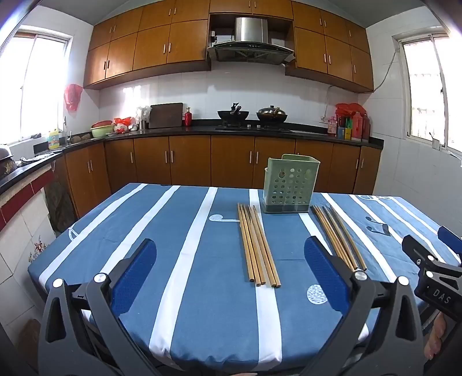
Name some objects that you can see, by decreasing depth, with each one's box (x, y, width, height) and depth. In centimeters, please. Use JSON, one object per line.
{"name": "dark cutting board", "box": [149, 103, 34, 25], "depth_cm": 188.0}
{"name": "red bottle", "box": [185, 107, 7, 20], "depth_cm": 187.1}
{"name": "red plastic bag", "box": [114, 117, 18, 10], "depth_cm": 184.1}
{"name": "red plastic bag", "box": [335, 103, 32, 14], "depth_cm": 175.2}
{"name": "black wok", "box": [217, 110, 32, 13], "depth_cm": 160.8}
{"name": "red bottle", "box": [351, 112, 12, 30], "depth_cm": 159.9}
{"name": "range hood", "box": [207, 17, 88, 48], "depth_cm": 127.3}
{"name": "green plastic utensil holder", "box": [263, 154, 57, 59], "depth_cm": 42.2}
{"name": "wooden chopstick", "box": [312, 206, 41, 63], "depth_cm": 37.3}
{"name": "wooden chopstick", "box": [243, 206, 23, 79], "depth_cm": 33.4}
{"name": "wooden chopstick", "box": [325, 208, 34, 62], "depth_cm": 30.0}
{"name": "wooden chopstick", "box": [249, 209, 27, 78], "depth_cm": 25.9}
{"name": "wooden chopstick", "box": [237, 204, 18, 78], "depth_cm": 24.7}
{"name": "wooden chopstick", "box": [239, 204, 22, 82], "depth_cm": 24.1}

